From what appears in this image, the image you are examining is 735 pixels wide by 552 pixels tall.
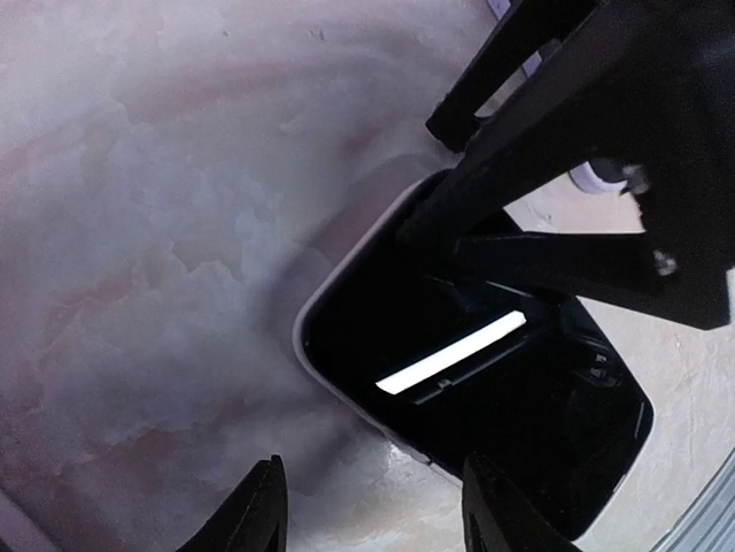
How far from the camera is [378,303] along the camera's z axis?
0.122 metres

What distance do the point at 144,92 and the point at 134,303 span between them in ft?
0.242

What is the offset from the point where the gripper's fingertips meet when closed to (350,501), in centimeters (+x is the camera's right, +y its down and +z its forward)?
(-0.7, 2.5, 2.8)

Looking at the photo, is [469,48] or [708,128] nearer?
[708,128]

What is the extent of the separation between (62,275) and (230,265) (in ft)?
0.194

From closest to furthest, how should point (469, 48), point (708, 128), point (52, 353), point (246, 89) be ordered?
point (708, 128) → point (52, 353) → point (246, 89) → point (469, 48)

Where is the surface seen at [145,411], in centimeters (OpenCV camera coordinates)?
(-7.0, 4.2, 11.0)

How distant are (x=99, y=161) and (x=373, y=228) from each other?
0.319 ft

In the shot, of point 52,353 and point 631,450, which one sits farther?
point 631,450

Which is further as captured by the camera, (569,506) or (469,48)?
(469,48)

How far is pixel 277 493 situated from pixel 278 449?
0.090 ft

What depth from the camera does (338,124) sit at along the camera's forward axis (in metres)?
0.134

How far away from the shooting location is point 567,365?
0.440 ft

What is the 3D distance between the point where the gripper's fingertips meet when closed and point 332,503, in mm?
38

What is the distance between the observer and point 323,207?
130 millimetres

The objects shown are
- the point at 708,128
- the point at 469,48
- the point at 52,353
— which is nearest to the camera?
the point at 708,128

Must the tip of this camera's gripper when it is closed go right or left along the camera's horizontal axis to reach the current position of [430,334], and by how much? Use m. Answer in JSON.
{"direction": "right", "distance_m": 0.018}

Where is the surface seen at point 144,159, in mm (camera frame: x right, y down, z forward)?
(-74, -39, 117)

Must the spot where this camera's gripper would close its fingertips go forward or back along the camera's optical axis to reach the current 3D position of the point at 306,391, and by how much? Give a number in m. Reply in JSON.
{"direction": "forward", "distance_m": 0.028}

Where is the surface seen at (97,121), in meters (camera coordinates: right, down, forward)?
(-0.095, -0.054, 0.113)

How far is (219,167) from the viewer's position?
123mm

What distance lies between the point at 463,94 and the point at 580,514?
0.163 meters

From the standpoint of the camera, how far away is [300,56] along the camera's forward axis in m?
0.133

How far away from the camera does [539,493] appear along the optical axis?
0.126 metres

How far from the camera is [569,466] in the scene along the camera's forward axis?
0.426 ft

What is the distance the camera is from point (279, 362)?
0.399 feet

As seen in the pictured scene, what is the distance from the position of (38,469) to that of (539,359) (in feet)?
0.596
